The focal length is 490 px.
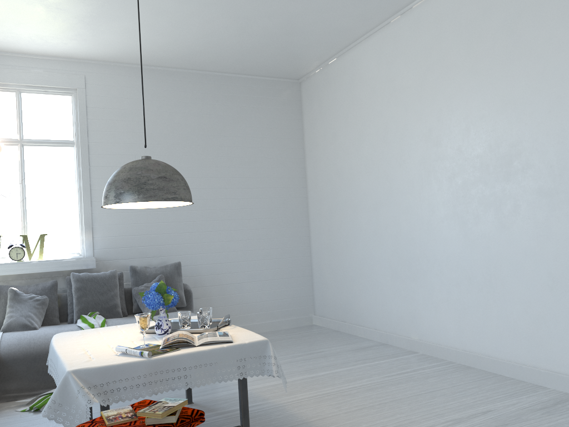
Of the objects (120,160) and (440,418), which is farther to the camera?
(120,160)

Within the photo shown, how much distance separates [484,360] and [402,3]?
12.0 ft

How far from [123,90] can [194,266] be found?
2460 millimetres

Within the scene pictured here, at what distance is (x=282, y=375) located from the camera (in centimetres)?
291

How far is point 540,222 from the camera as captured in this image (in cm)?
395

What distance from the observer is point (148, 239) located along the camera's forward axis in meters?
6.39

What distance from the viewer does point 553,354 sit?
3.89 m

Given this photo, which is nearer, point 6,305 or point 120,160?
point 6,305

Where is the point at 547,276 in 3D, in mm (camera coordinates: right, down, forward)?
(2088, 430, 3910)

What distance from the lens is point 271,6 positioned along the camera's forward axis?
5042 millimetres

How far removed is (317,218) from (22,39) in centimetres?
427

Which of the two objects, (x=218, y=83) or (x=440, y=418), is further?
(x=218, y=83)

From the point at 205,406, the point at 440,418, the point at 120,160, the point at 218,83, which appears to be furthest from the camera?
the point at 218,83

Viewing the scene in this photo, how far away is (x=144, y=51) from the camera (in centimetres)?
600

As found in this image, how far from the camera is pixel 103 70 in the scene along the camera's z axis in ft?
20.5

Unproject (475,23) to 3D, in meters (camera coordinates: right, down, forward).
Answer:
(1.73, -1.80, 4.45)

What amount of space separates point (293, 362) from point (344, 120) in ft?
10.3

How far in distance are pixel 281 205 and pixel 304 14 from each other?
281 centimetres

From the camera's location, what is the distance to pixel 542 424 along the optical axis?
3.21 m

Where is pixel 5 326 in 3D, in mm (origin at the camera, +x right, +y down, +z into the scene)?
(-2782, 1038, 4910)

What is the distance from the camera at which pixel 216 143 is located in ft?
22.5

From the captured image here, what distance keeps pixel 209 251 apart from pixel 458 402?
3.94 meters

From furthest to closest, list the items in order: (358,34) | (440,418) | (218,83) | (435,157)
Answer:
(218,83) → (358,34) → (435,157) → (440,418)
